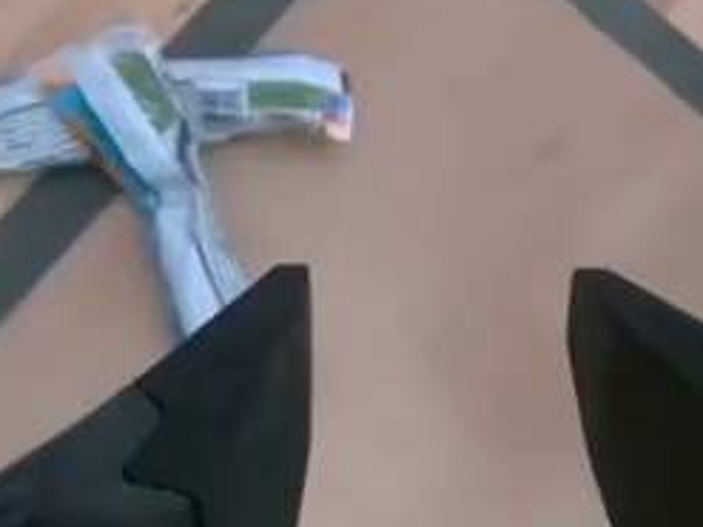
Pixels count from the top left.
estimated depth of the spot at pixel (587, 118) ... 37.1 centimeters
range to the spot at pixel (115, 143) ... 29.9 centimeters
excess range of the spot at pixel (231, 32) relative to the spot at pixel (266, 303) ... 24.6 centimeters
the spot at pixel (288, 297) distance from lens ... 9.7 centimeters
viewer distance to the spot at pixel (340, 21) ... 35.2 centimeters
